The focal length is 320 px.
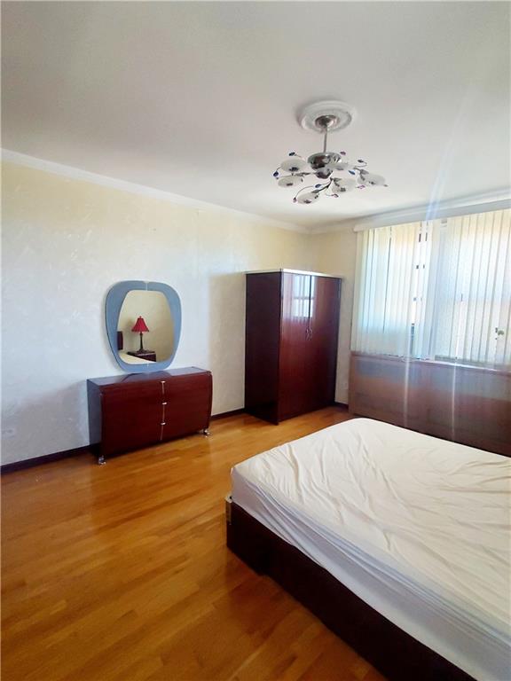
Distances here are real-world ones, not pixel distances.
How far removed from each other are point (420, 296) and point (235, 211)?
241 cm

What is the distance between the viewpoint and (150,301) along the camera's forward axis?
3.37 metres

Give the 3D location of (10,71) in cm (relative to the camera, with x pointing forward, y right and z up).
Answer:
(160, -121, 133)

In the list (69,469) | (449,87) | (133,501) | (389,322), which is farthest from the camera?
(389,322)

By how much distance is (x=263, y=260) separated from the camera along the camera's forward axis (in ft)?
14.4

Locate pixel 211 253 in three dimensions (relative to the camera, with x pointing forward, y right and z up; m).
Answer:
(3.82, -0.52, 1.03)

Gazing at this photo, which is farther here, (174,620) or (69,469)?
(69,469)

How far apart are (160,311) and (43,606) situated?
248 centimetres

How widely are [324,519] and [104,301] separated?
2663 millimetres

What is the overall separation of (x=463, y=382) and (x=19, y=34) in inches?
163

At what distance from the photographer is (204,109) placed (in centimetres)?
187

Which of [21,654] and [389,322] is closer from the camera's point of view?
[21,654]

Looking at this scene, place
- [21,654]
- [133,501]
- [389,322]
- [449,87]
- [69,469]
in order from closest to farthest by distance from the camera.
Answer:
1. [21,654]
2. [449,87]
3. [133,501]
4. [69,469]
5. [389,322]

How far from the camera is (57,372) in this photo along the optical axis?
2869 millimetres

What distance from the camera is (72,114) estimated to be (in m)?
1.96

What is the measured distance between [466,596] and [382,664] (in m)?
0.49

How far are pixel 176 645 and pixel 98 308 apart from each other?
8.50ft

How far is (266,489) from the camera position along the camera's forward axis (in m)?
1.68

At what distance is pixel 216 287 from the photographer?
3.90 metres

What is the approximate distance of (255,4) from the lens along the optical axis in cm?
121

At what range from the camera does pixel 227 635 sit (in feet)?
4.65

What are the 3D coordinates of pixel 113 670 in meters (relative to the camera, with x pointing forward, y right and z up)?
(1.27, -0.55, -1.29)

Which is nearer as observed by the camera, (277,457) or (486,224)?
(277,457)
